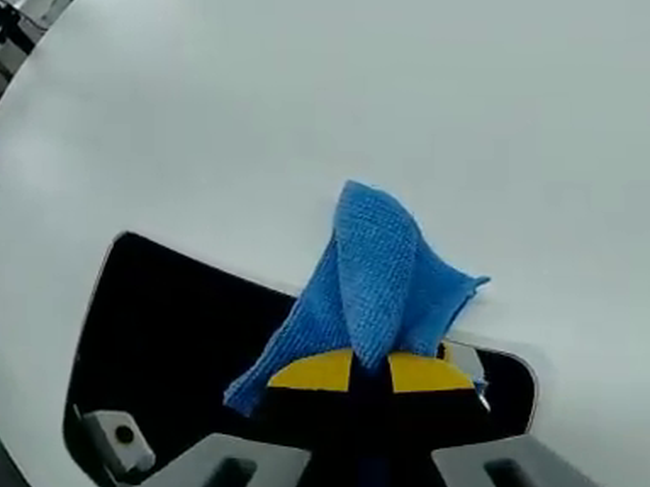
the soft blue woven cleaning cloth seen at (370, 285) z distance from camera: 115 millimeters
depth to the surface at (448, 380): 90 millimeters
the soft blue woven cleaning cloth seen at (370, 285) distance from the surface at (277, 48): 183 millimeters
the surface at (277, 48) vs the surface at (452, 99) closest: the surface at (452, 99)
the surface at (67, 362) depth from viewpoint: 184 millimeters
distance camera to the surface at (448, 143): 160 millimeters
measured depth of the surface at (513, 338): 126 millimeters
